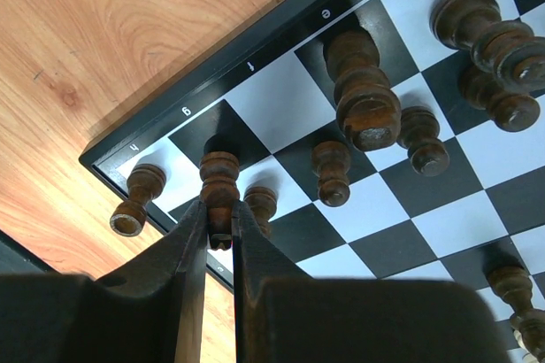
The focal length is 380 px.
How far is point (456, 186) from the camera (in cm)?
15.8
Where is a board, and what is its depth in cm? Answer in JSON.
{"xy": [517, 206], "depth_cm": 16.0}
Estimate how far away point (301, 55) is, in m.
0.133
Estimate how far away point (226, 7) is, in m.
0.143
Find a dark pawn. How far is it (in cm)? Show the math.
Position in the image: (147, 178)
Edges: (120, 234), (154, 165)
Apparent span = √((154 - 120)² + (234 - 165)²) = 77 px
True span ≈ 3.4 cm
Distance = focal length × true span / apparent span = 380 × 3.4 / 77 = 16.8 cm
